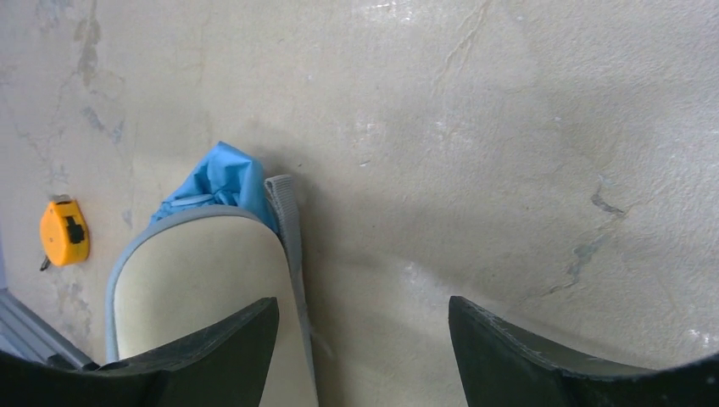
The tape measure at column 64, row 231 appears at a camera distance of 0.342 m.
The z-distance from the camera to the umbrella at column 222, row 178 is 0.185 m.
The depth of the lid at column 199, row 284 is 0.136 m.
